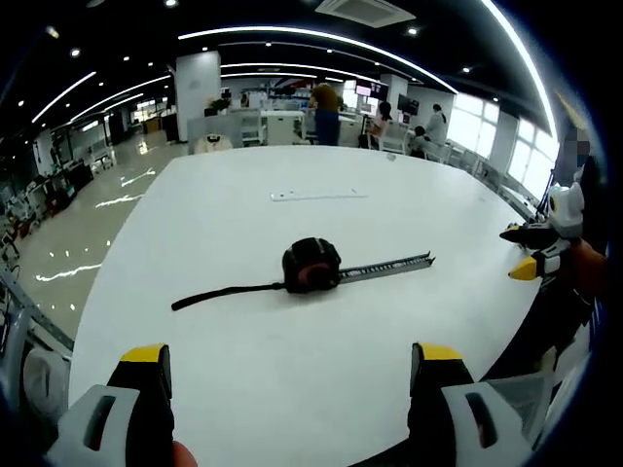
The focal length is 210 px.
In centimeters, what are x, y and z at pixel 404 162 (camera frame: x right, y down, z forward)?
(60.8, -47.6, 99.6)

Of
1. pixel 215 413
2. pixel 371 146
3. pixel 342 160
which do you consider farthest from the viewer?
pixel 371 146

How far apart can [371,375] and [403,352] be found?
0.063 m

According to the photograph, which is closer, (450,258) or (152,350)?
(152,350)

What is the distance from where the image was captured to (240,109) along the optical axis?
2.435m

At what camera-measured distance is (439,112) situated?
251.7 centimetres

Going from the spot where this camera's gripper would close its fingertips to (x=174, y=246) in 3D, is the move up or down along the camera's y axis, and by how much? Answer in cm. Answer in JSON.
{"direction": "up", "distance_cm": 5.8}

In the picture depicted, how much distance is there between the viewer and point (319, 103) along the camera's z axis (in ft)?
7.938

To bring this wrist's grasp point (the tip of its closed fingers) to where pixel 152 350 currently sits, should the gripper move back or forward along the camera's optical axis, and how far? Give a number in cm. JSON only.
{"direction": "back", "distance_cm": 4.2}

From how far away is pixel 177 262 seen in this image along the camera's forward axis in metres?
0.352

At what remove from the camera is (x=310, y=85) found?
16.337 feet

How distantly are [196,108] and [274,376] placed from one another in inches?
229.42

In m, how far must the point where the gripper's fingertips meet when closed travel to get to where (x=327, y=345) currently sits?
0.167

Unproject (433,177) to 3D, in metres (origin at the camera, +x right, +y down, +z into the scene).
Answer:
(0.727, -0.368, 0.886)

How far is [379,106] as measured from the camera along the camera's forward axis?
2.503m

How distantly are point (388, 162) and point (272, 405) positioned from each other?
108.9 cm

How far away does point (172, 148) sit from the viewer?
12.118 ft

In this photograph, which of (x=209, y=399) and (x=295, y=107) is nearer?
(x=209, y=399)

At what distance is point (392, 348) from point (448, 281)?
0.221 meters

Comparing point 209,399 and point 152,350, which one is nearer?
point 152,350

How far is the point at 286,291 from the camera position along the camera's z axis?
0.324 m

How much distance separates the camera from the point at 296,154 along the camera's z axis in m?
0.875

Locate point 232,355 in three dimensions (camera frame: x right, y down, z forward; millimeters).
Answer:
(-88, 146, 238)

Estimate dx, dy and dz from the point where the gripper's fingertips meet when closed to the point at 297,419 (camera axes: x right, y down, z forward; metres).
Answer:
(-0.004, 0.146, 0.065)

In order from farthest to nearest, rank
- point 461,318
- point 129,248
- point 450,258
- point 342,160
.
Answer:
point 342,160 → point 450,258 → point 129,248 → point 461,318

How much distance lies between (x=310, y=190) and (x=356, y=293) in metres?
0.368

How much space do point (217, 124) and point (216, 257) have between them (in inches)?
56.84
